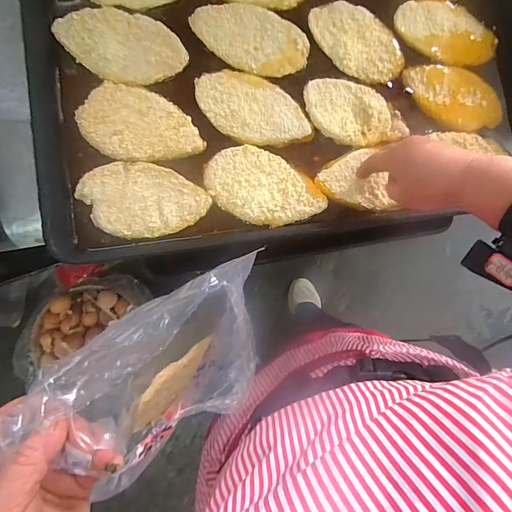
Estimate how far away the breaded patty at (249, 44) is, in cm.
47.4
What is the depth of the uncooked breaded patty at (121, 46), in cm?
45.1
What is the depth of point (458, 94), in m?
0.50
